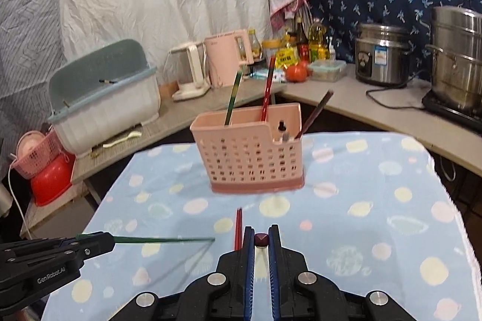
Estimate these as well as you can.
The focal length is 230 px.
Would the pink perforated utensil holder at (x=245, y=158) go between two walls 30 centimetres apart?
Yep
How far apart are the green chopstick at (x=81, y=235) and the pink perforated utensil holder at (x=245, y=158) in real space, point to point? Report lengths in centimeters. Round it.
Approximately 29 centimetres.
The green chopstick at (x=81, y=235) — depth? Report lengths in centimeters. Round it.
16 centimetres, roughly.
